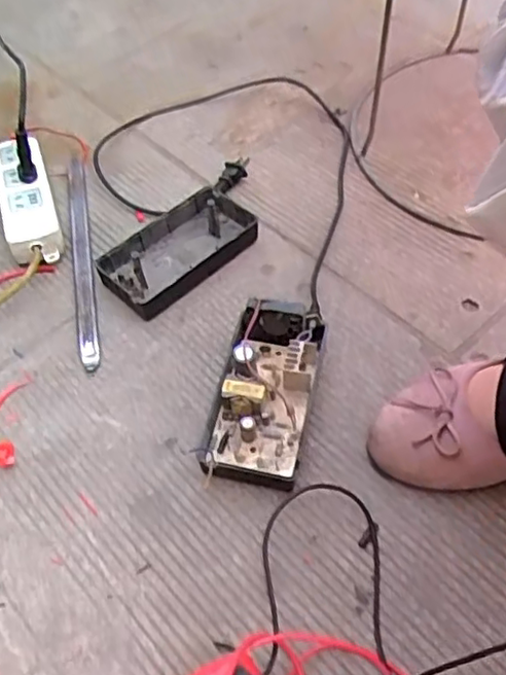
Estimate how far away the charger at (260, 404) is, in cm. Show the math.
Edges: (282, 301), (241, 481)
Actual size ≈ 15.2 cm
Size in pixels = √((282 − 241)² + (481 − 301)²) = 185 px
Focal length ≈ 680 px
Depth = focal length × actual size ÷ size in pixels = 680 × 15.2 ÷ 185 = 55.9 cm
